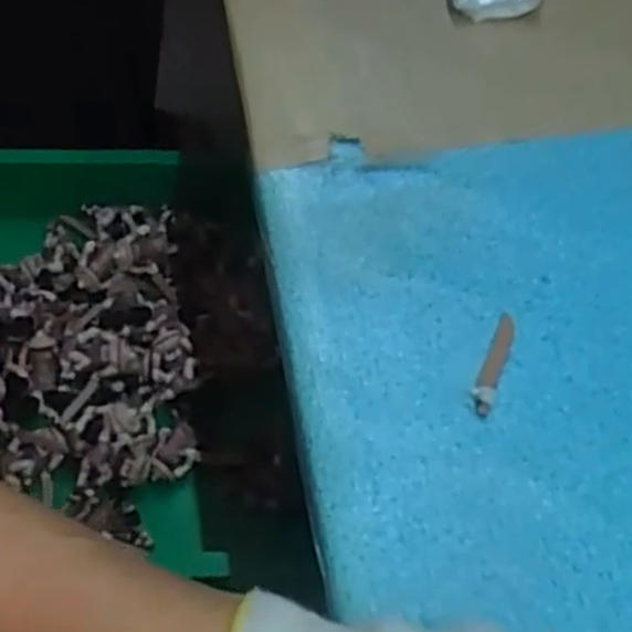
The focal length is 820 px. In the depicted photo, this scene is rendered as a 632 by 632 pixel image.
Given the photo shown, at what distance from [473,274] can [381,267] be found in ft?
0.161

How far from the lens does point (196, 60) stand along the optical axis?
1.274 metres

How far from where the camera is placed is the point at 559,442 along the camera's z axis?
0.403 metres

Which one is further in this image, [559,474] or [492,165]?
[492,165]

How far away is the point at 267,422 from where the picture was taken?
2.087ft

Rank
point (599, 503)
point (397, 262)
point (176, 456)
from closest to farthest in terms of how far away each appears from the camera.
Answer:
point (599, 503), point (397, 262), point (176, 456)

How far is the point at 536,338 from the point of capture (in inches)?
16.91

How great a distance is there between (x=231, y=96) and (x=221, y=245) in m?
0.697

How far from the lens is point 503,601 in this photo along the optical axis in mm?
368

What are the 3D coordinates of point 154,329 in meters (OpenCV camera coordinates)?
(-0.136, 0.012, 0.680)

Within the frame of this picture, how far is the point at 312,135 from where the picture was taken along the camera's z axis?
485 millimetres

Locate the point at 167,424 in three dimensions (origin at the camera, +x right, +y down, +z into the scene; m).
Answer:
(-0.119, 0.086, 0.652)

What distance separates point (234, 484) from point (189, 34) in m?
0.830

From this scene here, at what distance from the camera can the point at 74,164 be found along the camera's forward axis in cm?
70.4

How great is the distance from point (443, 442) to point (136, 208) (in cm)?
43.6

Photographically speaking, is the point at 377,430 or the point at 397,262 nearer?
the point at 377,430

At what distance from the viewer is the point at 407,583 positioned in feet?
1.210

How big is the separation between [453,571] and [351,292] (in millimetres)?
145

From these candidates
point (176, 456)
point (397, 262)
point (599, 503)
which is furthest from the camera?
point (176, 456)

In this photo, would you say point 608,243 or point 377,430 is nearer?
point 377,430

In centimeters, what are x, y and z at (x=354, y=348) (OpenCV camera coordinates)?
(1.9, 1.6, 42.1)

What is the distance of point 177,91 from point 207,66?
74 mm

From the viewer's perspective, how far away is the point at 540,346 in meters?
0.428
